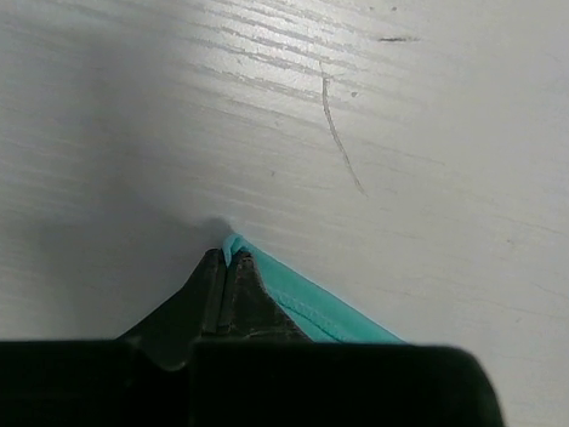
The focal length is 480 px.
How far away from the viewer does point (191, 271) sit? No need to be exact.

15 cm

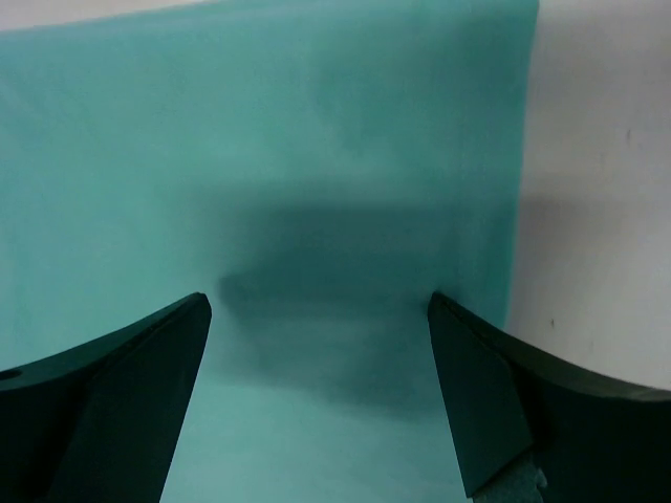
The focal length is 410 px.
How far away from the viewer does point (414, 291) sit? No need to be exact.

15 cm

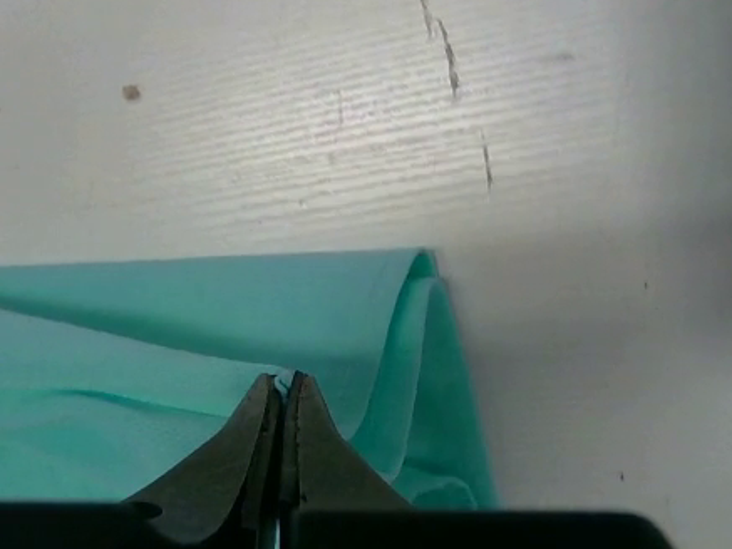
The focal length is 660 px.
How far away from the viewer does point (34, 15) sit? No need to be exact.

23 cm

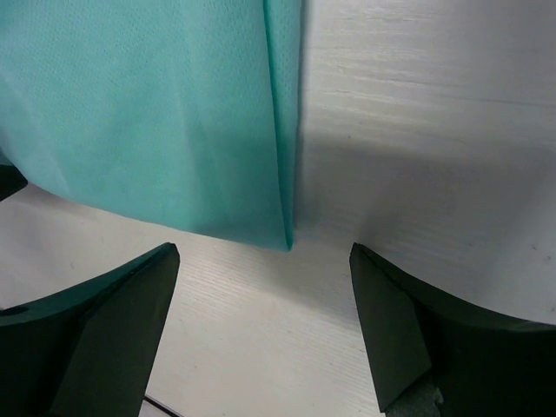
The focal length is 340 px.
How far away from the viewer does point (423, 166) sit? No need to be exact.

12 cm

